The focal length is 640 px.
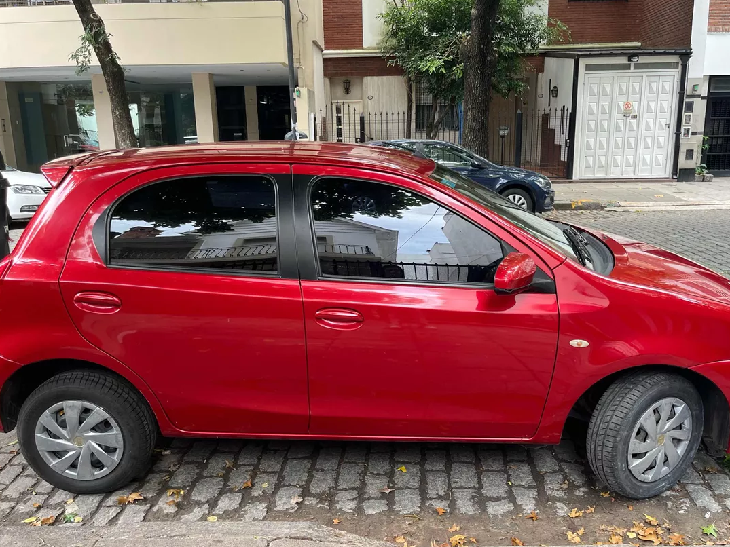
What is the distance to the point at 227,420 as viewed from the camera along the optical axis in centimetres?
337

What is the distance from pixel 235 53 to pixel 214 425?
13.1m

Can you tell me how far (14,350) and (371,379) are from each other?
1.81m

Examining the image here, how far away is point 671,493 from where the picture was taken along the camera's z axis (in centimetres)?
337

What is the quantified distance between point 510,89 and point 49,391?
58.5 feet

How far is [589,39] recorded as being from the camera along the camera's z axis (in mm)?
19990

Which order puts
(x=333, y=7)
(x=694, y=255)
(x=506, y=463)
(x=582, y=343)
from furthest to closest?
(x=333, y=7), (x=694, y=255), (x=506, y=463), (x=582, y=343)

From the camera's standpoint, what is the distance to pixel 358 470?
3656 millimetres

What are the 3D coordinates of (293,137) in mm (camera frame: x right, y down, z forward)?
(-1280, -2446, 11614)

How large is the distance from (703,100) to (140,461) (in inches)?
697

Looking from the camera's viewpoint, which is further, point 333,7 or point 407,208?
point 333,7

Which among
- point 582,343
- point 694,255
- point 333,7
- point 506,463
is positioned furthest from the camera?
point 333,7

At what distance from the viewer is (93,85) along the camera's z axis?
16864 mm

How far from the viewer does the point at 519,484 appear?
349 cm

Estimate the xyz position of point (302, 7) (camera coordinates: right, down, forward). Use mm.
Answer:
(-1659, -7068, 17223)

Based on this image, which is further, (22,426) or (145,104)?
(145,104)

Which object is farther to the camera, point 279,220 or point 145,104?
point 145,104

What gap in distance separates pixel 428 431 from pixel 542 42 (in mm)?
18220

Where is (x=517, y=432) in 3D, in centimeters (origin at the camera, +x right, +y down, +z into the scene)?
(78, 82, 329)

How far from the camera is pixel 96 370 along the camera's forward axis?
335 centimetres

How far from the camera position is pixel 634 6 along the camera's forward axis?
1976 cm

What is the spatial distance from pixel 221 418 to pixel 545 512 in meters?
1.74

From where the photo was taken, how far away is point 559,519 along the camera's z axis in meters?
3.19
